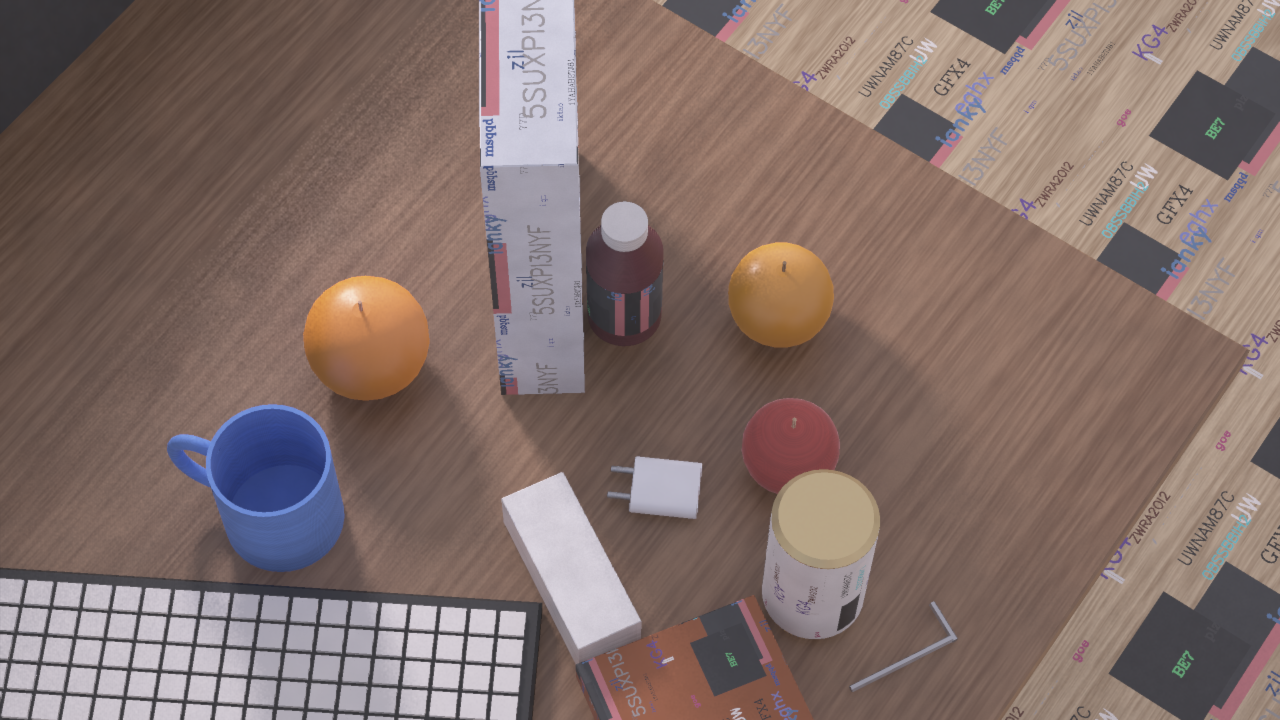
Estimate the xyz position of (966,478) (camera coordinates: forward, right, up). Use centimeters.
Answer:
(164.4, 21.7, -7.9)

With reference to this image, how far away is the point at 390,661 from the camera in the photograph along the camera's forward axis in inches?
61.51

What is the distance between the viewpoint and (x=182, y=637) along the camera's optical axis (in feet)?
5.148

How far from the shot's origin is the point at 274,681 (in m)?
1.555

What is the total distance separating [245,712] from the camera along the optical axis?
1549mm

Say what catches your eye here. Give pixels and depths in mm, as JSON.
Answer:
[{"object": "bottle", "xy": [624, 276], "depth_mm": 1612}, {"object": "block", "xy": [570, 568], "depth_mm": 1571}]

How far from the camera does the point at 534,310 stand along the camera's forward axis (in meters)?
1.570

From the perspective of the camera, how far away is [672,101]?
1.785 m

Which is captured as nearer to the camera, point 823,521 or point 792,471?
point 823,521

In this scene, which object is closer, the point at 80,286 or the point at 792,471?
the point at 792,471

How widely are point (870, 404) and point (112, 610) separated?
20.34 inches

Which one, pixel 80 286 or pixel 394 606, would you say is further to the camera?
pixel 80 286

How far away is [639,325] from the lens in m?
1.668

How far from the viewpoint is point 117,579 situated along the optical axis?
1.591 meters

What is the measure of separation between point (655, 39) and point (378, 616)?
49.3cm

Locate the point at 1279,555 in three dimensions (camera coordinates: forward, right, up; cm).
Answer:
(257.0, 66.4, -20.3)

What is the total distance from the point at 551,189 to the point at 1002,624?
1.380 feet

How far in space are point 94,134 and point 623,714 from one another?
1.918 feet
